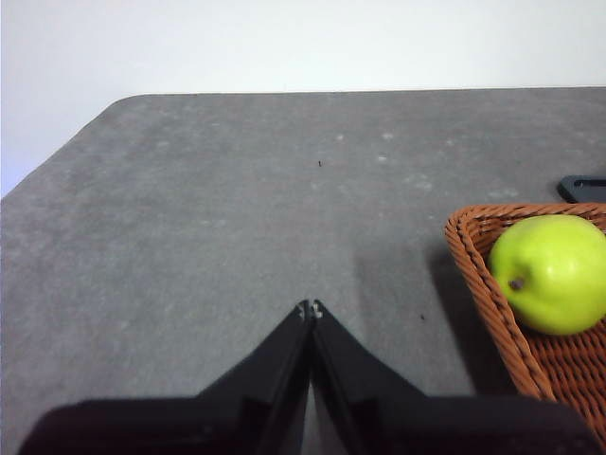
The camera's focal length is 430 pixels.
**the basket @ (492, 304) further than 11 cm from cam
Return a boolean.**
True

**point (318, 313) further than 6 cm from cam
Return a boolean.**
True

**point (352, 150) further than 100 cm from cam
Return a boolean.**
False

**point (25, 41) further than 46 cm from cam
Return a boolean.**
True

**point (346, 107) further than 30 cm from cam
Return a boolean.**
True

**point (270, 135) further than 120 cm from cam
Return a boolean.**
False

